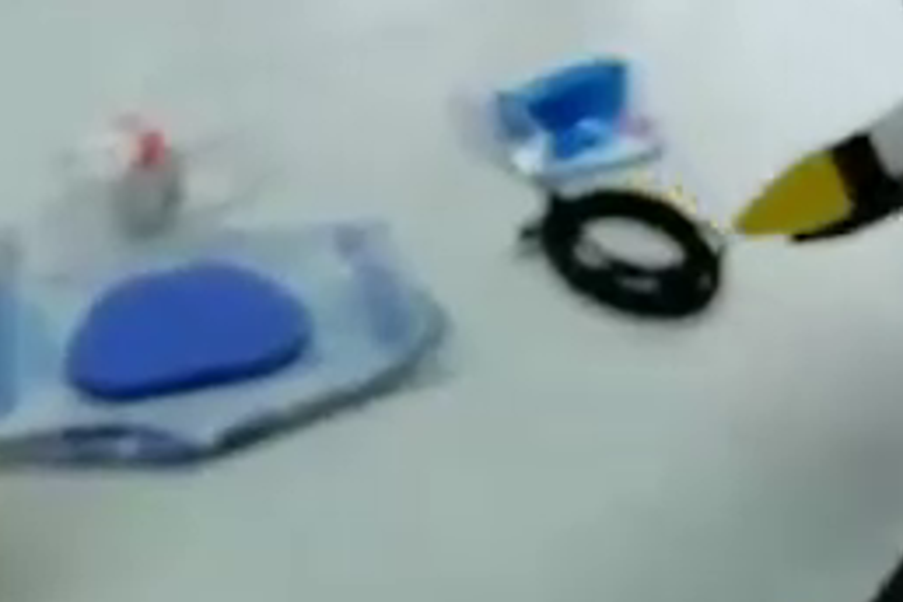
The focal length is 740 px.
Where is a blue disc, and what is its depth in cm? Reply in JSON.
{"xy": [197, 327], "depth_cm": 32.5}
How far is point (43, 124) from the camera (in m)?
0.498
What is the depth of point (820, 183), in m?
0.237
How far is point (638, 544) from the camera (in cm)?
26.2
